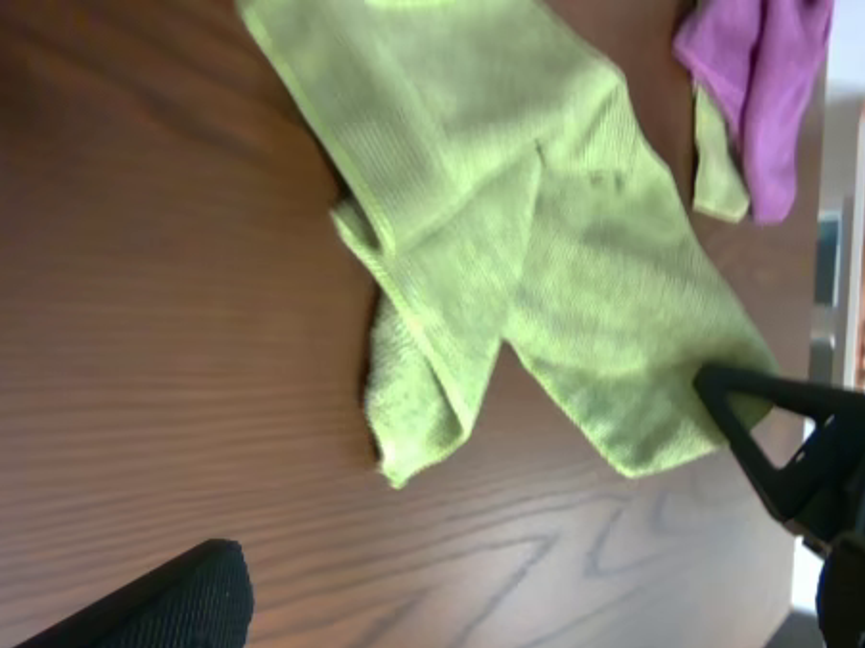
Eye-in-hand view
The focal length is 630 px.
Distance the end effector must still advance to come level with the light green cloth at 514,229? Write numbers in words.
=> Twenty centimetres
